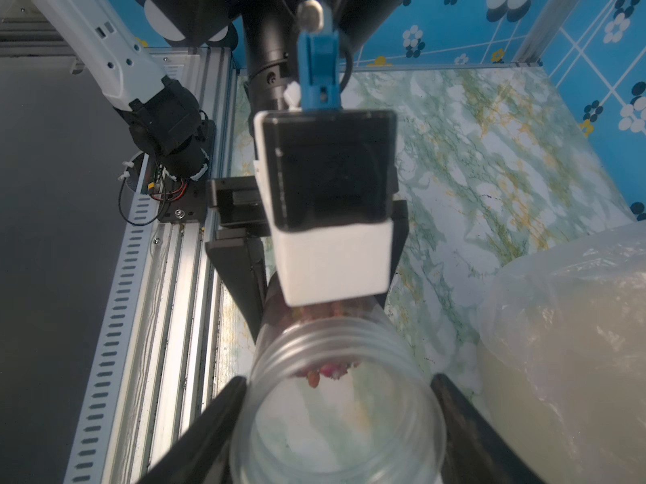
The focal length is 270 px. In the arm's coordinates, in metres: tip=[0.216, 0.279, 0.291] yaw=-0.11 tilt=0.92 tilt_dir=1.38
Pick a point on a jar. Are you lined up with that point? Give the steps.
Jar: at (340, 417)
Spot straight below the gripper: (332, 390)
Gap right in the picture: about 0.003 m
Gap up in the picture: about -0.007 m
Picture right, in the arm's axes = (cos(yaw), sin(yaw)) = (cos(-0.11), sin(-0.11)) = (0.994, -0.110)
Picture up, in the arm's axes = (-sin(yaw), cos(yaw)) = (0.110, 0.994)
Move = gap right * picture right + gap up * picture up = 0.003 * (0.994, -0.110) + (-0.007) * (0.110, 0.994) = (0.002, -0.007) m
New position = tip + move = (0.216, 0.279) + (0.002, -0.007) = (0.218, 0.272) m
Length of the move = sqrt(0.002^2 + (-0.007)^2) = 0.007 m
Lined up (within 0.02 m)? 0.007 < 0.02, so yes
